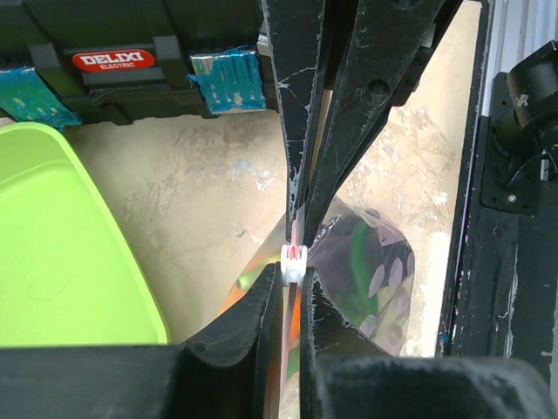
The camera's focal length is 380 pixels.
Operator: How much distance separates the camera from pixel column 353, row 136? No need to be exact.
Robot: 13 cm
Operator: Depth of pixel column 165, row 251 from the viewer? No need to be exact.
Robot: 48 cm
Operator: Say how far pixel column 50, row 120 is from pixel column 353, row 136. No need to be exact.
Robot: 44 cm
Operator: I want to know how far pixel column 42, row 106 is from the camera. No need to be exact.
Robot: 43 cm
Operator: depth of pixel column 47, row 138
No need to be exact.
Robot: 46 cm
